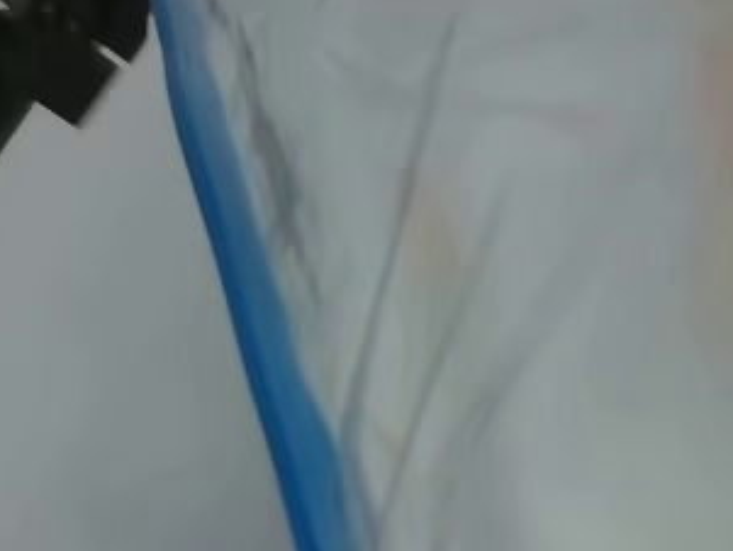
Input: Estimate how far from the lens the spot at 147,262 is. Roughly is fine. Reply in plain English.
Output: In camera coordinates, the spot at 147,262 has a depth of 81 centimeters.
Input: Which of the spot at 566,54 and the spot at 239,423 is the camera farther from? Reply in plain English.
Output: Looking at the spot at 566,54 and the spot at 239,423, the one further back is the spot at 239,423.
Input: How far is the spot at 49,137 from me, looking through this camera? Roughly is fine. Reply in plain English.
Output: The range from the camera to the spot at 49,137 is 77 centimeters.
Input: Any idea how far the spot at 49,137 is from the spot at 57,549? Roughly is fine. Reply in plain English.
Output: The distance separating the spot at 49,137 and the spot at 57,549 is roughly 24 centimeters.
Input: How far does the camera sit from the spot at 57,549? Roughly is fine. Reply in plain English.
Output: In this image, the depth of the spot at 57,549 is roughly 84 centimeters.
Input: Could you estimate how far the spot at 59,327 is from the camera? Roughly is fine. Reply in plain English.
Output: The spot at 59,327 has a depth from the camera of 80 centimeters.
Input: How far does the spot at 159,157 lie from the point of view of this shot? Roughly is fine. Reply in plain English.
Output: The distance between the lens and the spot at 159,157 is 79 centimeters.
